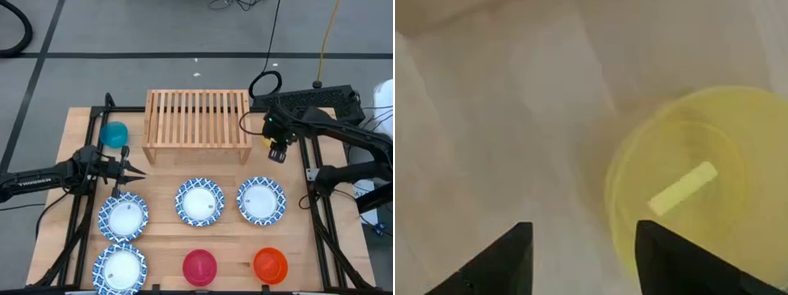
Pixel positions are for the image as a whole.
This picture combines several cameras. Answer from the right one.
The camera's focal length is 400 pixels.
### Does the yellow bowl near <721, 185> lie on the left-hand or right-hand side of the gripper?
right

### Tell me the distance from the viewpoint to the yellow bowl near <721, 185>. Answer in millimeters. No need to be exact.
231

